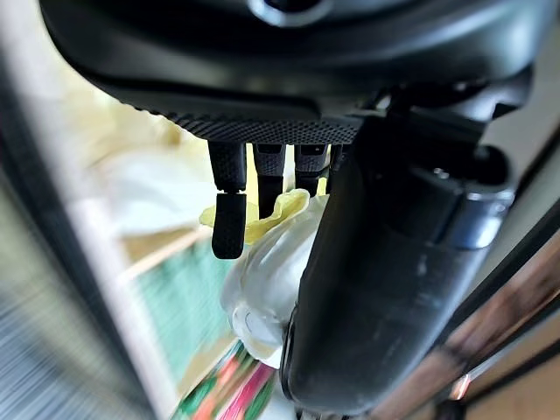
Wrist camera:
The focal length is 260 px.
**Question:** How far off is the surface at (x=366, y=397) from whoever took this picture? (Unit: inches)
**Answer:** 3

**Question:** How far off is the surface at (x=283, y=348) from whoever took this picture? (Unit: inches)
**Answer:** 4

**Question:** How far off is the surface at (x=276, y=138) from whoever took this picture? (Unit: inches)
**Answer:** 3

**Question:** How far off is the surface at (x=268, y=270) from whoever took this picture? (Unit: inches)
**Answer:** 5

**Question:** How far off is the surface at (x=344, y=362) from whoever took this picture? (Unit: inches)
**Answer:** 3

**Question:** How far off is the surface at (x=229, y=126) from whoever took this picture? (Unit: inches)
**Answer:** 3

